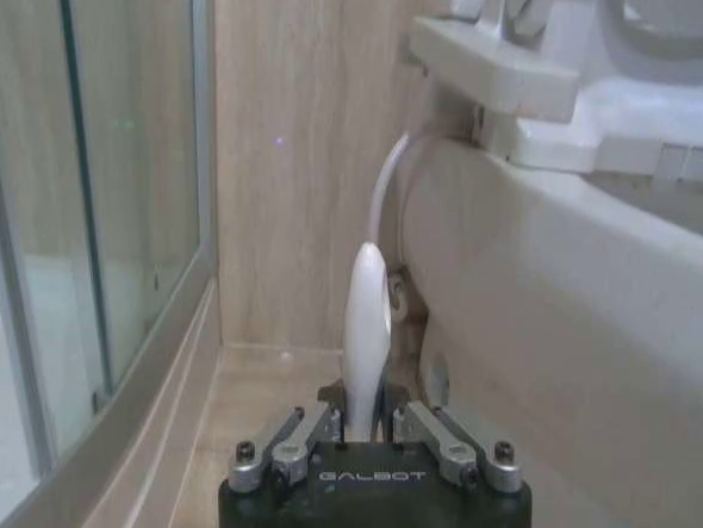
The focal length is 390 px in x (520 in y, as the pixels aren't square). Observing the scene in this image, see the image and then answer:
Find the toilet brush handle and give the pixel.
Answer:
[366,327]

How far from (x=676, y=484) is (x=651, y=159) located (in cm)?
28.4

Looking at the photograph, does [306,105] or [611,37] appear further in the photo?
[306,105]

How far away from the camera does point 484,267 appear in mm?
427

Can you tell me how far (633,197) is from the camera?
43.7cm

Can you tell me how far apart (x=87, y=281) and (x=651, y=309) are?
1.622 ft

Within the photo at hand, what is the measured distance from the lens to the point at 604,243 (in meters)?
0.288

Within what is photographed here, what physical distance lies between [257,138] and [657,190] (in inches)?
22.08

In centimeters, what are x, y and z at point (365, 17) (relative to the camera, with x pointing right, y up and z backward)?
(2.1, 30.9, -65.5)

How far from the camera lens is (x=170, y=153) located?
0.605 meters

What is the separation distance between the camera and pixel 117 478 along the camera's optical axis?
0.402 metres

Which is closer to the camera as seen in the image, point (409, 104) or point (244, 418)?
point (244, 418)

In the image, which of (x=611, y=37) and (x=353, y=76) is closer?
(x=611, y=37)

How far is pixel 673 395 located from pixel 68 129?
0.506 meters

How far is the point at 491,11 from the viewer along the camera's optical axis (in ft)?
1.581

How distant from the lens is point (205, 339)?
677mm

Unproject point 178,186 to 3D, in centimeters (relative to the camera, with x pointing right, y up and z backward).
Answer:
(-28.1, 9.3, -62.1)

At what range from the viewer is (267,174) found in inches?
26.60
